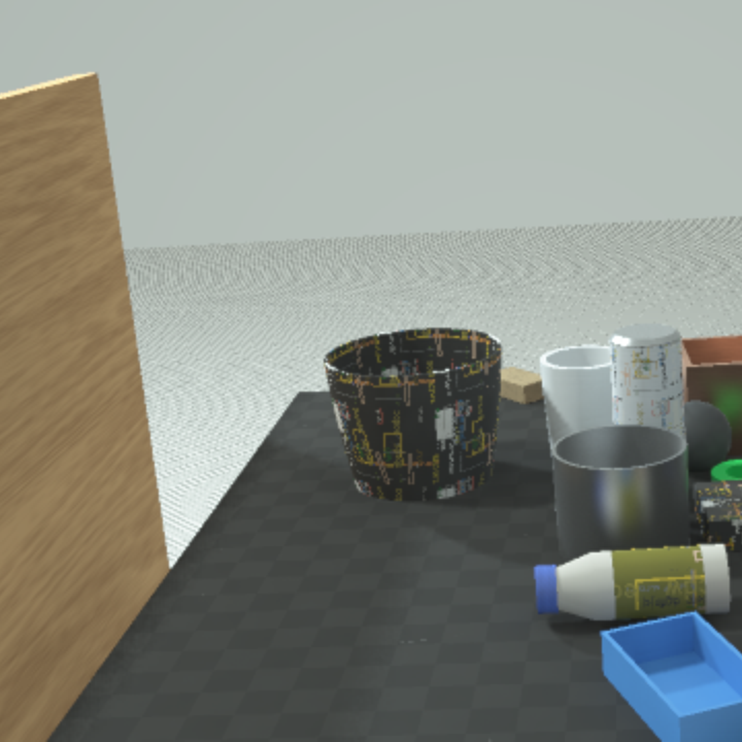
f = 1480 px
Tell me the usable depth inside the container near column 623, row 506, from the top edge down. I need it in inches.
2.7

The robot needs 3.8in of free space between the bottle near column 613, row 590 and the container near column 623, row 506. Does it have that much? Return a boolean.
False

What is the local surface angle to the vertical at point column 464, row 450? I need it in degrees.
9

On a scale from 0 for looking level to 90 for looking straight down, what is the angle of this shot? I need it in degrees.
16

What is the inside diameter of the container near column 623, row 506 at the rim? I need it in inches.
3.5

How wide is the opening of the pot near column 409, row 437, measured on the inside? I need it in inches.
5.5

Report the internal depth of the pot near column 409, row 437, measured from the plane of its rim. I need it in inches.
4.1

